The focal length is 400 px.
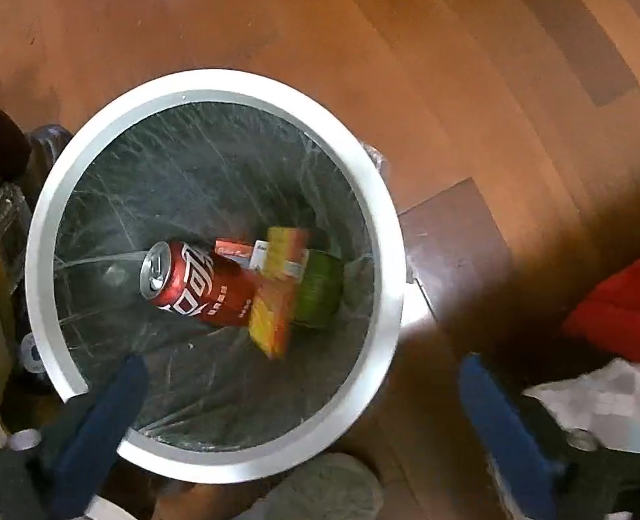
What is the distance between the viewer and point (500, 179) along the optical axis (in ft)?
1.545

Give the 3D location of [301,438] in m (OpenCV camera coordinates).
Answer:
(-0.010, 0.101, 0.212)

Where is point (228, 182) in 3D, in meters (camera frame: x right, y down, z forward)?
(-0.081, -0.069, 0.351)

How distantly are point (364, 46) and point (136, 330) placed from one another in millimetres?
446

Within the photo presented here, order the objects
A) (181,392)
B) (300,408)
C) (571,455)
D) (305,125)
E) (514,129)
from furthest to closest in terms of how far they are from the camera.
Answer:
1. (514,129)
2. (181,392)
3. (300,408)
4. (305,125)
5. (571,455)

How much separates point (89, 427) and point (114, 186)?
24.4 cm

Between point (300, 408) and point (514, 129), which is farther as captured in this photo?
point (514, 129)

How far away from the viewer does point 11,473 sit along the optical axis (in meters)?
0.052

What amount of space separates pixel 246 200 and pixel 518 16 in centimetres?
48.6

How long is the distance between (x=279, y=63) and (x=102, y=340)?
0.413 metres

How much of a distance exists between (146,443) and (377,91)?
18.34 inches

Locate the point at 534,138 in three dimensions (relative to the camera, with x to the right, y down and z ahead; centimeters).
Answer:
(28.8, -15.9, 46.7)

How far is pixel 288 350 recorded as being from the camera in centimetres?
36.7

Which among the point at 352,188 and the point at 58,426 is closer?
the point at 58,426

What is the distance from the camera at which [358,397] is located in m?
0.208

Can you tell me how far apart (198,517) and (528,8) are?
915 mm

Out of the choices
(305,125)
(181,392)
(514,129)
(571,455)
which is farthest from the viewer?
(514,129)

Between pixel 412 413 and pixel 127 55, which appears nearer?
pixel 412 413

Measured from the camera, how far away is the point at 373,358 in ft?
0.676

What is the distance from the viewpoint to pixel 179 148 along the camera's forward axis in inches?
11.13

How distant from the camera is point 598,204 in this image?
1.498 ft

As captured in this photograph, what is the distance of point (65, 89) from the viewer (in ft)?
1.739

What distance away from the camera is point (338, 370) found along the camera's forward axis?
0.253 metres
